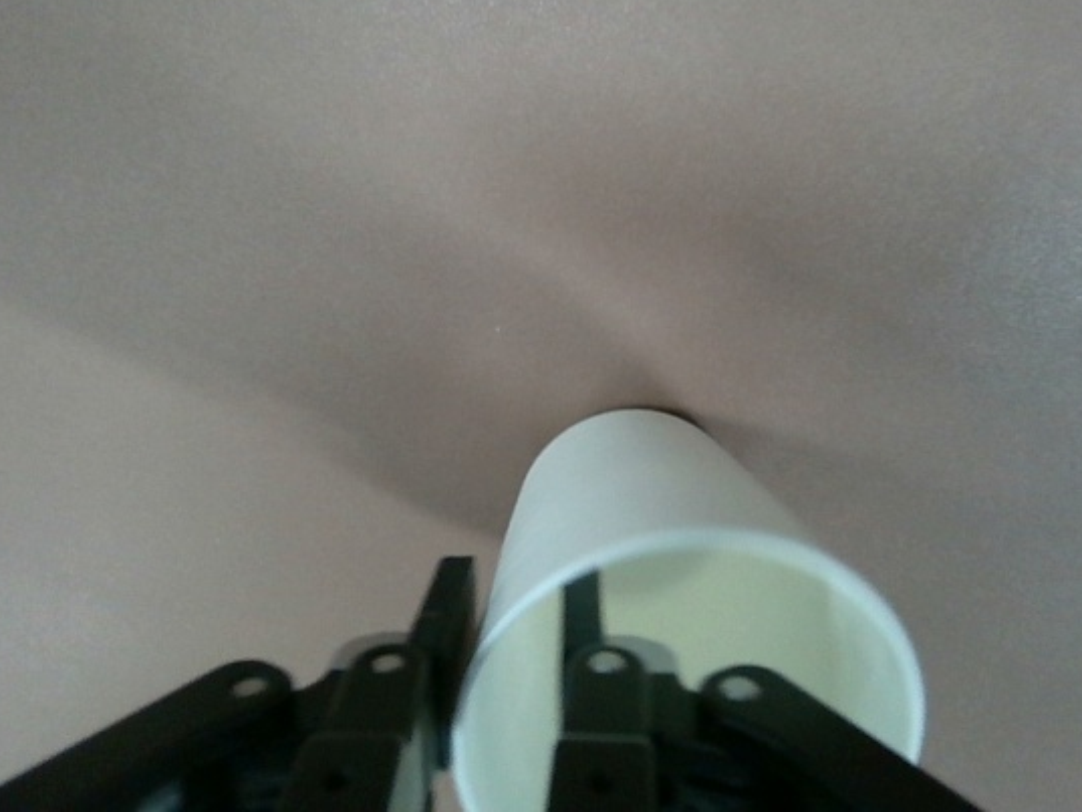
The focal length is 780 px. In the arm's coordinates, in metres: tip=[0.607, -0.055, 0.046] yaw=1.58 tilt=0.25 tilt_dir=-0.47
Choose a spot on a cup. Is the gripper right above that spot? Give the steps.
Cup: at (712, 575)
Going straight down, the gripper lands at: (515, 632)
Error right in the image ≈ 0.044 m
Error up in the image ≈ -0.015 m, ignoring height (the point only appears above the landing spot because of the viewpoint)
Image right, in the arm's axes = (cos(yaw), sin(yaw)) = (cos(1.58), sin(1.58)) = (-0.009, 1.000)
Image up, in the arm's axes = (-sin(yaw), cos(yaw)) = (-1.000, -0.009)
Move = error right * image right + error up * image up = 0.044 * (-0.009, 1.000) + (-0.015) * (-1.000, -0.009) = (0.015, 0.044) m
Goal = tip + move = (0.607, -0.055) + (0.015, 0.044) = (0.622, -0.011) m
Distance to move = sqrt(0.015^2 + 0.044^2) = 0.046 m
Lined up (within 0.02 m)? 0.046 >= 0.02, so no
